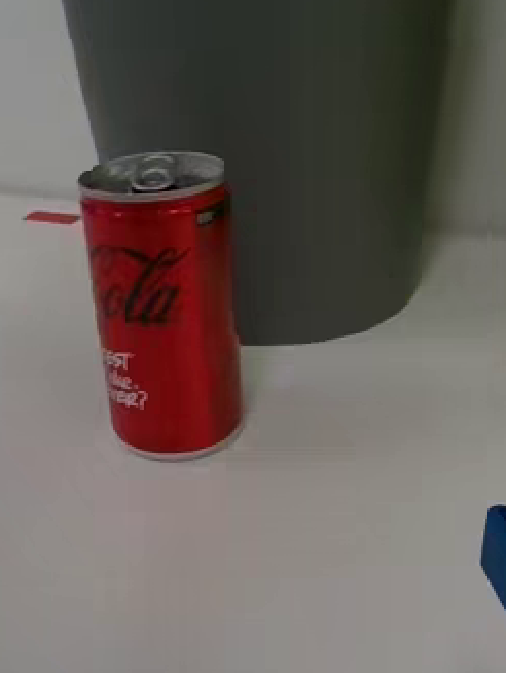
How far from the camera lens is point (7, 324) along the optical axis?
41.2 cm

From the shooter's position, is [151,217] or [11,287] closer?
[151,217]

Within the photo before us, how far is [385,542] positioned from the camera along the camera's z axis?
0.260 m

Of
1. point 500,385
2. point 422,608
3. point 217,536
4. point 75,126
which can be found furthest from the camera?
point 75,126

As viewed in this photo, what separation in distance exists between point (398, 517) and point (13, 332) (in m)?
0.225

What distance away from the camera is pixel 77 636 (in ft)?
0.751

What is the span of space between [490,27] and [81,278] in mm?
265

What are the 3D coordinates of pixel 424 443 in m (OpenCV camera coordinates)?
(0.063, 0.039, 0.306)

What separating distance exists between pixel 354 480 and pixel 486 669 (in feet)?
0.274

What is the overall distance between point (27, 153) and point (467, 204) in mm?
332

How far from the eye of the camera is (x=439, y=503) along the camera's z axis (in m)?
0.276

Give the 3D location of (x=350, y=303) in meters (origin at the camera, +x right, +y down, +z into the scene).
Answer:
(0.044, -0.016, 0.376)

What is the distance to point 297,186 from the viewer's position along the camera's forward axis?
0.339 m

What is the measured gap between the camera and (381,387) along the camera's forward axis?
0.342m

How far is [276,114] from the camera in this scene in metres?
0.322

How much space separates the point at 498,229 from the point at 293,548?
300mm

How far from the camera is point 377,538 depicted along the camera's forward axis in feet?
0.859

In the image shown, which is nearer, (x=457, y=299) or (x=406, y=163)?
(x=406, y=163)

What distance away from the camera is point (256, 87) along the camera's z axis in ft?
1.036

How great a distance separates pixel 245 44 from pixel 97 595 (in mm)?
206

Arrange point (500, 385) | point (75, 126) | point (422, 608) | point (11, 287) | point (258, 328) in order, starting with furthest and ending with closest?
point (75, 126)
point (11, 287)
point (258, 328)
point (500, 385)
point (422, 608)

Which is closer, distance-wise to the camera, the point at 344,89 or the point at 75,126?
the point at 344,89

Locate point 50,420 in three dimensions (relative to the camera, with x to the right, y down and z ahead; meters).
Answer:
(-0.084, 0.035, 0.330)
